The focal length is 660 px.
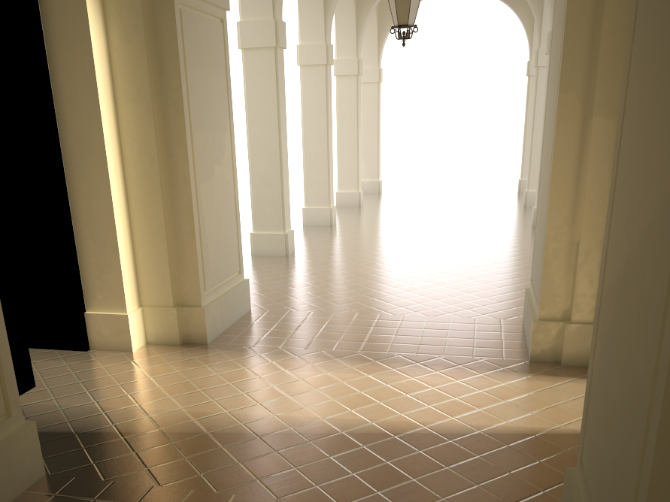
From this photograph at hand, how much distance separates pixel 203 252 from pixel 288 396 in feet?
7.52

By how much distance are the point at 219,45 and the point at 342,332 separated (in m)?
3.54

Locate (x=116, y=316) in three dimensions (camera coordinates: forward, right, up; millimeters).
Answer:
(7098, -2371, -698)

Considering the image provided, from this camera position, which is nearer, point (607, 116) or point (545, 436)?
point (545, 436)

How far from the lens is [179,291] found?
24.2ft

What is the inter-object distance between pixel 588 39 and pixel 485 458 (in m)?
3.75

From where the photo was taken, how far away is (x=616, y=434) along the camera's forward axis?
2693mm

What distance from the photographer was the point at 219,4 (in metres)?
7.87

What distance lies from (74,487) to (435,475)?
2.51 metres

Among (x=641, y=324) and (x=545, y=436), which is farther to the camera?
(x=545, y=436)

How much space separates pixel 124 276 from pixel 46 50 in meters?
2.28

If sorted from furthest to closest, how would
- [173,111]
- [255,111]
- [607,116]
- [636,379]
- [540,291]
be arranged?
[255,111], [173,111], [540,291], [607,116], [636,379]

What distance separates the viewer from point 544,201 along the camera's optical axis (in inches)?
269

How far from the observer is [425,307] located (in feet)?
28.6

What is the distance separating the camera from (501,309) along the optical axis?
8.57 m

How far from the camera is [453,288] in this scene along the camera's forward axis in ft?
31.8

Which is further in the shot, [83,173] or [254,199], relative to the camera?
[254,199]

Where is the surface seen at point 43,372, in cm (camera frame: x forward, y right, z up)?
(657, -298, -123)

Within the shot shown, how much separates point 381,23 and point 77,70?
1732 cm

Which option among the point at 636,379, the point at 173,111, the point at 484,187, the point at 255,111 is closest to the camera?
the point at 636,379

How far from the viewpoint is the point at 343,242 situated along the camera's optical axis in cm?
1387

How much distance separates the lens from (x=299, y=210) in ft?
63.8

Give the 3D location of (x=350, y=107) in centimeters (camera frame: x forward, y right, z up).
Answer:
(1947, 41, 397)
